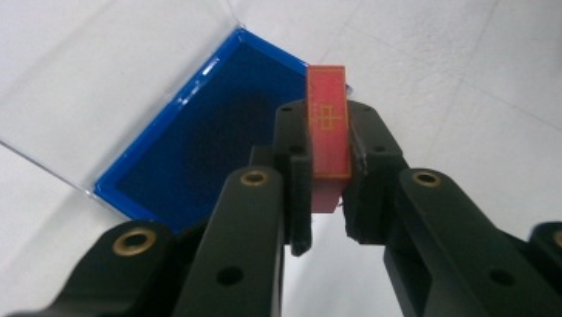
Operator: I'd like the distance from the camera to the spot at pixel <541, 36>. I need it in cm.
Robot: The spot at pixel <541, 36> appears at a camera distance of 24.6 centimetres.
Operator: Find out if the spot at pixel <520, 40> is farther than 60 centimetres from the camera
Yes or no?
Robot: No.
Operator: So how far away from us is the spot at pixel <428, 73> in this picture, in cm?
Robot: The distance from the camera to the spot at pixel <428, 73> is 22.9 centimetres.
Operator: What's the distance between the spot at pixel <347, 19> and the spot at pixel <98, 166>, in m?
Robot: Straight-line distance, the spot at pixel <347, 19> to the spot at pixel <98, 166>: 0.194 metres.
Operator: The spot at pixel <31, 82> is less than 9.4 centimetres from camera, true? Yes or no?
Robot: No.
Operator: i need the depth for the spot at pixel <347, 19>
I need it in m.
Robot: The camera sees the spot at pixel <347, 19> at a depth of 0.246 metres.
